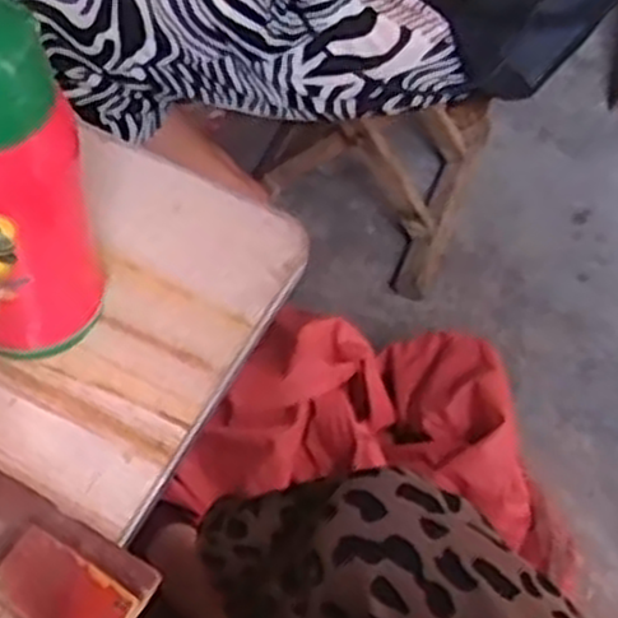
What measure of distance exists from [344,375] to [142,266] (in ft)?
1.33

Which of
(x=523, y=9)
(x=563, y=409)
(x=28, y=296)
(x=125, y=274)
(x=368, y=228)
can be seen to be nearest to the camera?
(x=28, y=296)

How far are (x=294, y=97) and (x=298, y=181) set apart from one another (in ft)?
1.32

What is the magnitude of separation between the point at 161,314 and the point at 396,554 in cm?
18.7

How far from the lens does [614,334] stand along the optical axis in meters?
1.21

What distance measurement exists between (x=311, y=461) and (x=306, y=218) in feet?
1.47

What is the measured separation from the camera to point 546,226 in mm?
1315

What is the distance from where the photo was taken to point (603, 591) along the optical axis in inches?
37.27

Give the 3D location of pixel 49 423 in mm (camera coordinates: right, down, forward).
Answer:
(-140, 62, 517)

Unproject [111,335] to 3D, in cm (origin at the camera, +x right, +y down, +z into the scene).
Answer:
(-11.2, 1.5, 55.0)

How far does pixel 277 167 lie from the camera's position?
1.30 metres

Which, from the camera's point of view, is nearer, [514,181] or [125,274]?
[125,274]

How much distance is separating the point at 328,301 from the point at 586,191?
42.2cm

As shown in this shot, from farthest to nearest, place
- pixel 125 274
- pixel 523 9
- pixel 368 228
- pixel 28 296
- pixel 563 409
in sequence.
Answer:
pixel 368 228, pixel 563 409, pixel 523 9, pixel 125 274, pixel 28 296

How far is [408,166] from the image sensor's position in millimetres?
1350

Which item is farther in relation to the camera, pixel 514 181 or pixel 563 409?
pixel 514 181

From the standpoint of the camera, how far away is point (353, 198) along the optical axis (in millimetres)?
1304

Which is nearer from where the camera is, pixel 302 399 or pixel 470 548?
pixel 470 548

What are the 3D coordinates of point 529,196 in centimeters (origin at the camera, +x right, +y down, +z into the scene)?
(29.3, -15.0, 133.4)

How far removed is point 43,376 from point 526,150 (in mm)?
985

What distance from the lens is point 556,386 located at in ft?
3.83

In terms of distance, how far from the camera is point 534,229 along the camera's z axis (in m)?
1.30

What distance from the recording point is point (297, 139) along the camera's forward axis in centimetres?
128.1
